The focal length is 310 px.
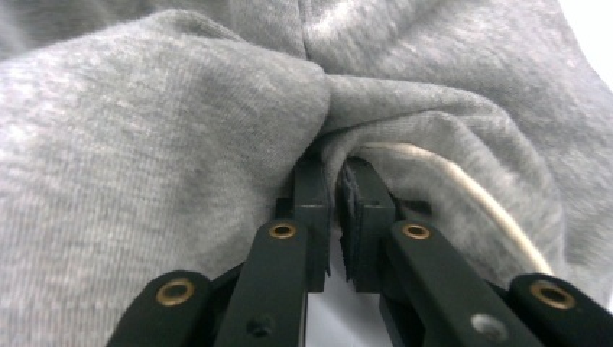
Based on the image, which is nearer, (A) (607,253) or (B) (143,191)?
(B) (143,191)

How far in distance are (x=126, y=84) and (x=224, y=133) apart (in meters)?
0.030

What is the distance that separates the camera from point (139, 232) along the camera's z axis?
85 mm

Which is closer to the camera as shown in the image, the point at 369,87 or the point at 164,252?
the point at 164,252

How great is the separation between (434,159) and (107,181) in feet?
0.328

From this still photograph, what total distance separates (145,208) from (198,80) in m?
0.039

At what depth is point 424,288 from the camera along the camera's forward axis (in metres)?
0.059

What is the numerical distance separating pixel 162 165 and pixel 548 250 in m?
0.128

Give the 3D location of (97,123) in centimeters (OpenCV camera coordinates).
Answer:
(-5.6, -1.4, 8.4)

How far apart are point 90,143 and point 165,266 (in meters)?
0.038

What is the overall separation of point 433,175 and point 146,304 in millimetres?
90

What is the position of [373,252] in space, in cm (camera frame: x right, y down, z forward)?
(1.8, 2.1, 8.4)

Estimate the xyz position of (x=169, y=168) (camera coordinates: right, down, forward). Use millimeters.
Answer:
(-38, -2, 89)

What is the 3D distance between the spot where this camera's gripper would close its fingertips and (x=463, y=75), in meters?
0.068

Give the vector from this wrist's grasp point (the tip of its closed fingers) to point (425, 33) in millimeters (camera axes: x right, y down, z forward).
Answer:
(38, -62, 8)

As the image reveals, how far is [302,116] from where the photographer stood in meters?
0.102

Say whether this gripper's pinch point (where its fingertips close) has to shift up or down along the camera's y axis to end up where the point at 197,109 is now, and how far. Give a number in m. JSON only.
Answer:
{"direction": "up", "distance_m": 0.027}

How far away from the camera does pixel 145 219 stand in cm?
8.6

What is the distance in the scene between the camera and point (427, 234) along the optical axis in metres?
0.075

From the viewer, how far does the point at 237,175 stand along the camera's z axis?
0.333 feet

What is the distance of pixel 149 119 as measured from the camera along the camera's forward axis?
8.7 cm

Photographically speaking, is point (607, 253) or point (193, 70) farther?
point (607, 253)

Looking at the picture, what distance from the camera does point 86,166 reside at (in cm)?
8.2

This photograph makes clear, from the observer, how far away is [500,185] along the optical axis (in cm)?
10.6

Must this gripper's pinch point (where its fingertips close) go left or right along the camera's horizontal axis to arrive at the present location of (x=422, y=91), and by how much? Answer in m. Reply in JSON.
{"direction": "right", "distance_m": 0.031}
